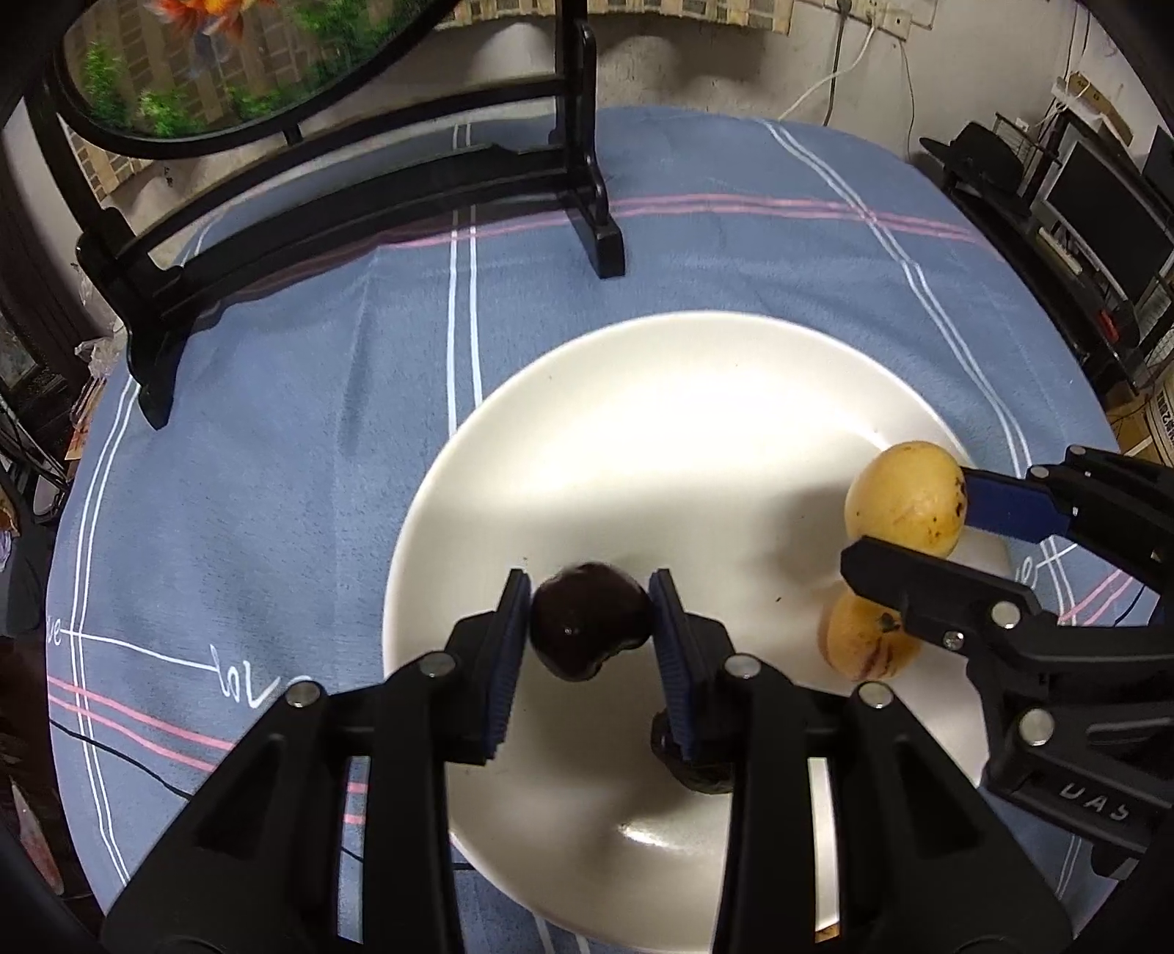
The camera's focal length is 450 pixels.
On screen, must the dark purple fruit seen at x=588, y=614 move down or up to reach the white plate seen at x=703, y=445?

up

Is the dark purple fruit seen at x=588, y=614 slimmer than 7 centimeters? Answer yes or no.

yes

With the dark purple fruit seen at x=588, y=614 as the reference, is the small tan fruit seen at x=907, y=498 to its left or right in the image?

right

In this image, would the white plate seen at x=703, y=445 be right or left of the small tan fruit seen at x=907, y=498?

left

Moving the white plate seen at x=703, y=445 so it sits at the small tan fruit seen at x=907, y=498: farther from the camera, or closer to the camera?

closer

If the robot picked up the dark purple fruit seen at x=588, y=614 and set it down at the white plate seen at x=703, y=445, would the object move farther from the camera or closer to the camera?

farther

